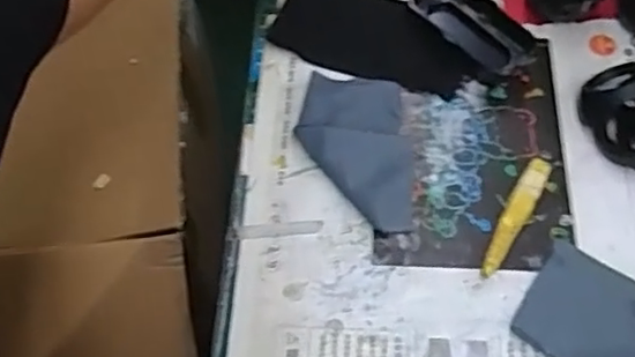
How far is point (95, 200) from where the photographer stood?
72.3 cm

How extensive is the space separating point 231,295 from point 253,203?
74 millimetres

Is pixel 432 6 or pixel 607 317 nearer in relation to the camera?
pixel 607 317

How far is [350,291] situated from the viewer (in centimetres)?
51.1

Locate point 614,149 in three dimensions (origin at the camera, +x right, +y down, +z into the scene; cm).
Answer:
(22.4, -2.2, 55.0)

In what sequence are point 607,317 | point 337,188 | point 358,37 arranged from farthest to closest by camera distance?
point 358,37
point 337,188
point 607,317

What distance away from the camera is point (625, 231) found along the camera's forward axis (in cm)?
52.5

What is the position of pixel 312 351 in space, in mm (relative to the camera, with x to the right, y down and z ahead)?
(-4, 117, 491)

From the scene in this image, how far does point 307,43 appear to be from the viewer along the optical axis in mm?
621

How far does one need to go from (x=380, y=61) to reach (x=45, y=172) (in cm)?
36.6

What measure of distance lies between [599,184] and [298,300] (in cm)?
24.1

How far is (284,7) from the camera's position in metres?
0.645

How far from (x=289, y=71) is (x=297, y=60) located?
12 mm

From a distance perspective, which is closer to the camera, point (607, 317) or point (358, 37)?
point (607, 317)

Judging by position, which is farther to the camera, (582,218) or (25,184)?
(25,184)

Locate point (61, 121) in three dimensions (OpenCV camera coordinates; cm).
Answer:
(-25.9, -5.7, 73.5)

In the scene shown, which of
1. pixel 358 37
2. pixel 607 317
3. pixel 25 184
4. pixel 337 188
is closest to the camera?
pixel 607 317

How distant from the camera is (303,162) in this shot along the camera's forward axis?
0.566 meters

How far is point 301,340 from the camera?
19.52 inches

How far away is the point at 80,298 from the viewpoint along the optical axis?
1.987ft

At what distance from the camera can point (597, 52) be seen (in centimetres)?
60.7

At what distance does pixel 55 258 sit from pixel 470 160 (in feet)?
1.135

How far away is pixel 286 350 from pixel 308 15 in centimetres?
29.7
